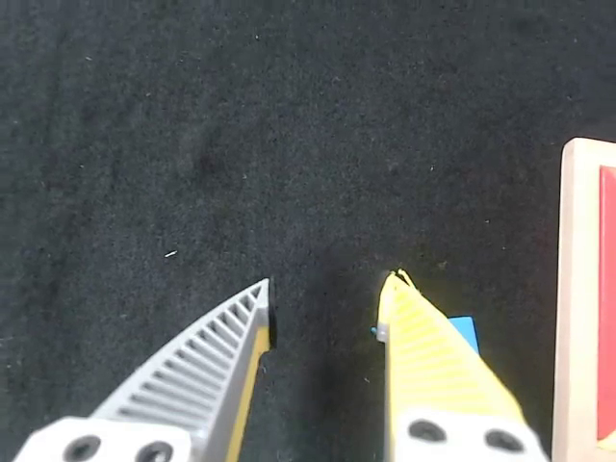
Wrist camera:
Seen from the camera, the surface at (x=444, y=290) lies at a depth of 159 mm.
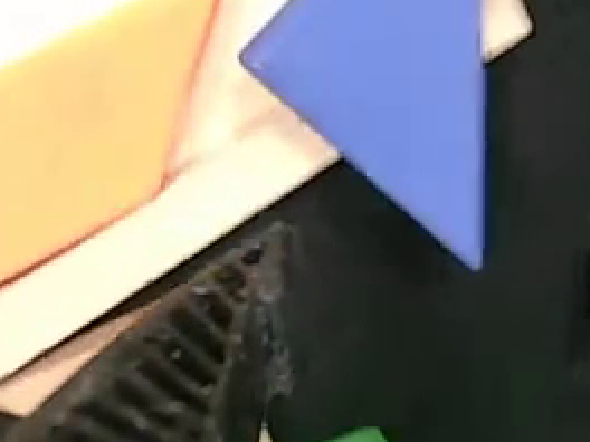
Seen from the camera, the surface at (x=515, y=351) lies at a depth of 179 mm.
